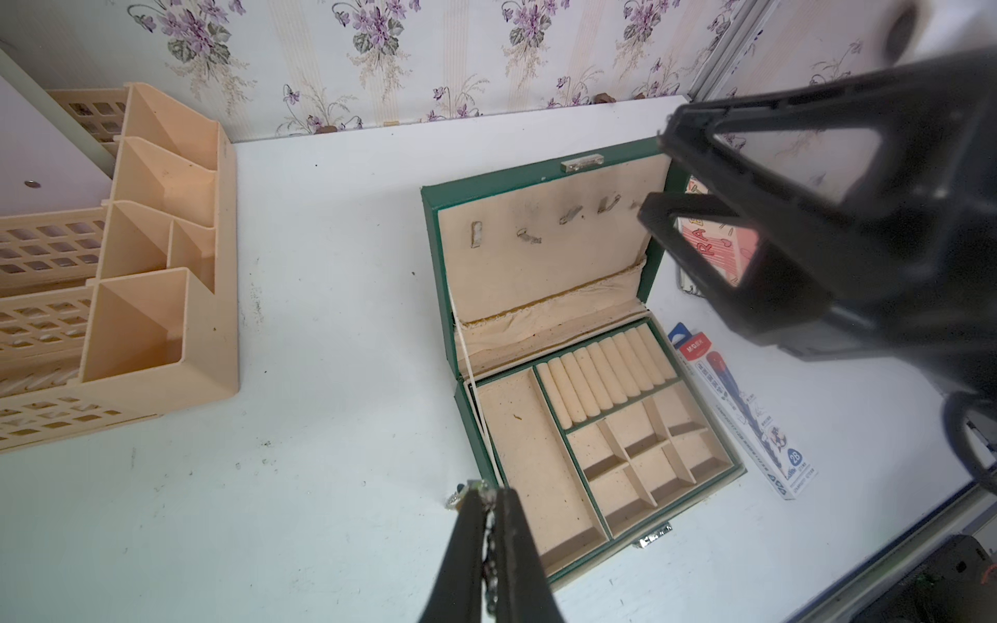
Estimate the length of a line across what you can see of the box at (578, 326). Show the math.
Actual size ~ 29.6 cm
Endpoints: (547, 161), (621, 547)
Apparent size = sqrt((621 - 547)**2 + (547 - 161)**2) = 393 px
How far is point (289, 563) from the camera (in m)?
0.295
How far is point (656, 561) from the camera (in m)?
0.339
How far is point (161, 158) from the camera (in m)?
0.364
